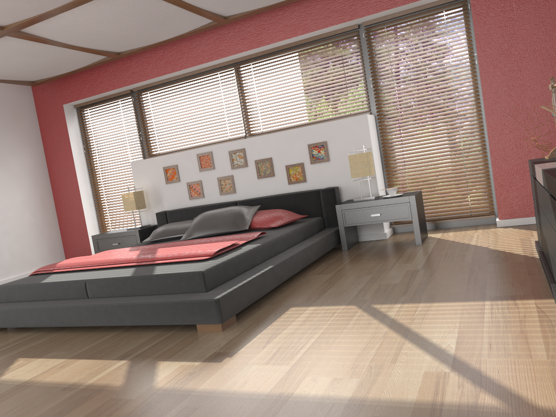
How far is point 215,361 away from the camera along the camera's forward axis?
7.11ft

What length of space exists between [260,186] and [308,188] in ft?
1.75

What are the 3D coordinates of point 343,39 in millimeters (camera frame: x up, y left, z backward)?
(1684, -657, -4795)

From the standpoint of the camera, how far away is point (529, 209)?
4166 mm

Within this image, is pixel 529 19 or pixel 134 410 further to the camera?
pixel 529 19

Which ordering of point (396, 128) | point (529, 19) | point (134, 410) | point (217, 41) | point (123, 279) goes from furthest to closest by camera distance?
point (217, 41) → point (396, 128) → point (529, 19) → point (123, 279) → point (134, 410)

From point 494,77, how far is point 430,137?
0.78 metres

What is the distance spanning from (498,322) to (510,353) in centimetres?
33

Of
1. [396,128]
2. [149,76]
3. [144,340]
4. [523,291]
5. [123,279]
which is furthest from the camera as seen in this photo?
[149,76]

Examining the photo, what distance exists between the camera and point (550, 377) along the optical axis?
5.10 ft

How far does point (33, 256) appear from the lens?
6126 millimetres

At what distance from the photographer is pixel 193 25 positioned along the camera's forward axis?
4.78m

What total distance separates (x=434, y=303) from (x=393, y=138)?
2565 mm

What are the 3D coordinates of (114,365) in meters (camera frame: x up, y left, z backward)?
(-0.76, 0.79, -2.34)

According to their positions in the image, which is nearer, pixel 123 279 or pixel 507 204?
pixel 123 279

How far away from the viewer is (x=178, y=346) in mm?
2458

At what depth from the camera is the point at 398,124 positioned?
4753mm

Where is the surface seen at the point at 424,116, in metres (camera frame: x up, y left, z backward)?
(0.88, -1.40, -4.59)

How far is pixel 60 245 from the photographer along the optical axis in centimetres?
652

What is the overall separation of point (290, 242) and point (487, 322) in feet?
6.44

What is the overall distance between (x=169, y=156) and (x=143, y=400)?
394 cm

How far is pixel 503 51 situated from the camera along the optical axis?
4084mm

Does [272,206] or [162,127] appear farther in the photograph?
[162,127]
